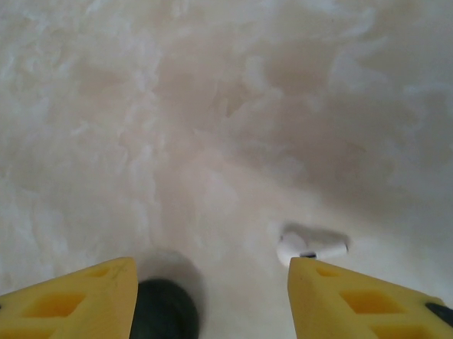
The black puck at 167,308 is positioned to the gripper's left.
Moving straight along its axis, the tool tip reaches the level of the white earbud at 313,245 after 5.0 cm.
Relative to the jaws, the side-to-side position of the white earbud at 313,245 is 5.2 cm to the right.
The z-distance from the camera to the black puck at 167,308 is 15.5 cm.
In the gripper frame, the vertical correction needed to align with the black puck at 167,308 is 6.5 cm down.
